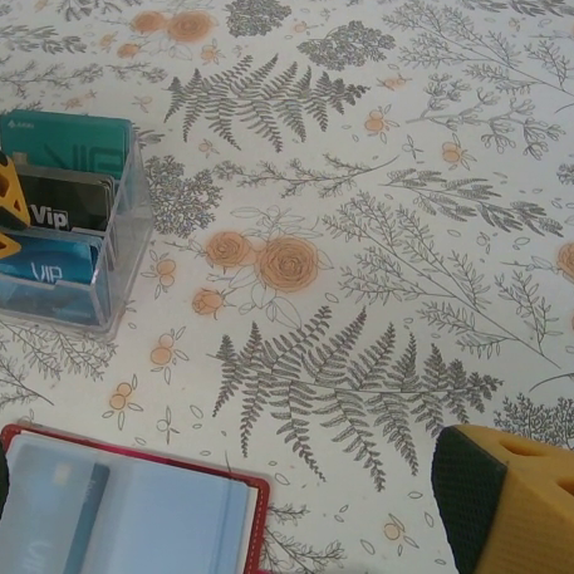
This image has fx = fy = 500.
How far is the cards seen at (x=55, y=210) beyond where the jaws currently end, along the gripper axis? 22.1 cm
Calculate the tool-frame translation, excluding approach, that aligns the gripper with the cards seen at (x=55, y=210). 10.0 cm left and 2.9 cm down
